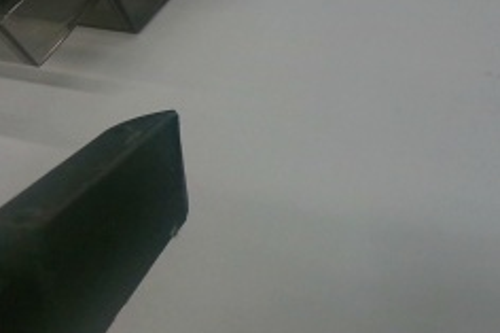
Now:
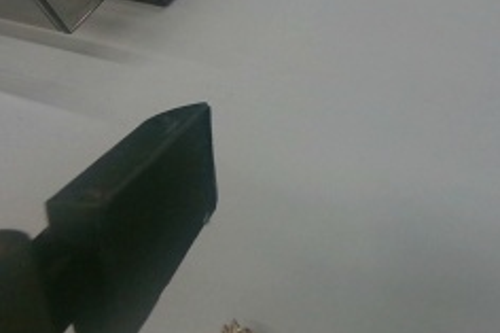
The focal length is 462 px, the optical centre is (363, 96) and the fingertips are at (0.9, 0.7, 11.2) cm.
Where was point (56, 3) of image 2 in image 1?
[22, 37]
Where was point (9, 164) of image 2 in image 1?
out of view
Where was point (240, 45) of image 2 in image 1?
[212, 67]
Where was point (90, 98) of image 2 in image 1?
[61, 130]
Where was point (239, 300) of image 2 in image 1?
[218, 320]
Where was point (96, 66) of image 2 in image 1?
[67, 97]
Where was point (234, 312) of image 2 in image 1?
out of view
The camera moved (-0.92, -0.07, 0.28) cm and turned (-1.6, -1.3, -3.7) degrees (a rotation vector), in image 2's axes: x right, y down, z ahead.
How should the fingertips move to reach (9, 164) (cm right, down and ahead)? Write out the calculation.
In image 1: out of view, so can't triangulate
Depth ≈ 23.1 cm
Right of the camera ≈ -17.9 cm
Down from the camera ≈ 3.4 cm
Offset = (right, down, depth) − fingertips = (-17.9, 3.4, 23.1) − (0.9, 0.7, 11.2) = (-18.8, 2.7, 11.9) cm
Is that point where the fingertips would close? no
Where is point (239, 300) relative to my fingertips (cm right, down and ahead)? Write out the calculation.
In image 1: (218, 320)
Lens distortion: small
Without the rotation = (218, 320) rotated by (1.6, 1.3, 3.7) degrees = (218, 294)
Disparity in x = 218 − 239 = -21 px
Pixels from centre = 218 − 363 = -145 px
Depth = (focal length × move right − pixels from centre × move ahead) / disparity = (462 × (-0.92) − (-145) × 0.28) / (-21) = (-425.04 − (-40.6)) / (-21) = -384.44 / (-21) = 18.3 cm
Right of the camera = (x − centre x) × depth / focal length = (239 − 363) × 18.3 / 462 = -4.9 cm
Down from the camera = (y − centre y) × depth / focal length = (300 − 96) × 18.3 / 462 = 8.1 cm
Offset = (right, down, depth) − fingertips = (-4.9, 8.1, 18.3) − (0.9, 0.7, 11.2) = (-5.8, 7.4, 7.1) cm
Is that point where the fingertips would close? no
